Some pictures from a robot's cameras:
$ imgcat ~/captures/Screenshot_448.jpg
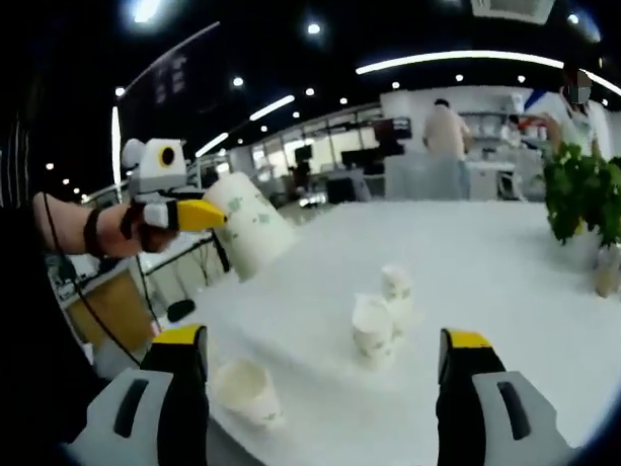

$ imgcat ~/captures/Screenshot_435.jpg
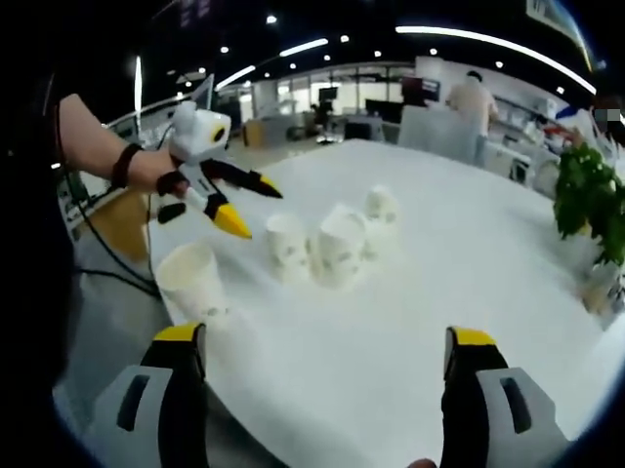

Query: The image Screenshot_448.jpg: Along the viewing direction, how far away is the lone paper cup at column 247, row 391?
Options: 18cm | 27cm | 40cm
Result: 18cm
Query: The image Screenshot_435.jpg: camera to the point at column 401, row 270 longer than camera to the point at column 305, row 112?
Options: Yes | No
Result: No
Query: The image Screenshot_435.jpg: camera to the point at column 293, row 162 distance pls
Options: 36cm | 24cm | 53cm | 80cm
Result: 80cm
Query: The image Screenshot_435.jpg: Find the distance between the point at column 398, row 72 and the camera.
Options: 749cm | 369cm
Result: 369cm
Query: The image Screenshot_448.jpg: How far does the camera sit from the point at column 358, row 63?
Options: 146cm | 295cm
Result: 295cm
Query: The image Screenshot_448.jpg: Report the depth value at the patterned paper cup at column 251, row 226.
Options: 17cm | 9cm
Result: 17cm
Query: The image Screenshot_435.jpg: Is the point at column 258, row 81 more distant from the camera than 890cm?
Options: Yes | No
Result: No
